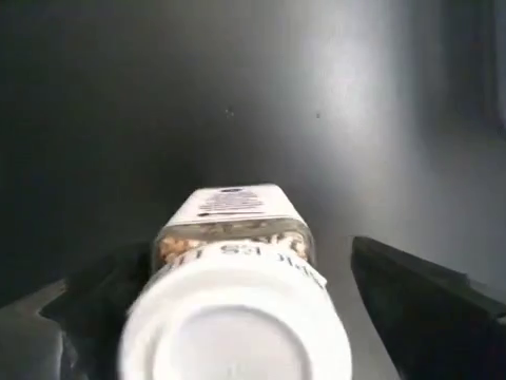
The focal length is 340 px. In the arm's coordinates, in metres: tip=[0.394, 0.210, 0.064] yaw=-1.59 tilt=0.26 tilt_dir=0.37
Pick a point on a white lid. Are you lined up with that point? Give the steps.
White lid: pixel (233, 317)
Where the gripper would land: (255, 250)
Error right in the image ≈ -0.003 m
Error up in the image ≈ 0.002 m
Image right, in the arm's axes = (cos(yaw), sin(yaw)) = (cos(-1.59), sin(-1.59)) = (-0.019, -1.000)
Image up, in the arm's axes = (-sin(yaw), cos(yaw)) = (1.000, -0.019)
Move = error right × image right + error up × image up = -0.003 × (-0.019, -1.000) + 0.002 × (1.000, -0.019) = (0.002, 0.003) m
Goal = tip + move = (0.394, 0.210) + (0.002, 0.003) = (0.396, 0.213) m
Length of the move = √(0.002² + 0.003²) = 0.004 m
Lined up (within 0.02 m)? 0.004 < 0.02, so yes
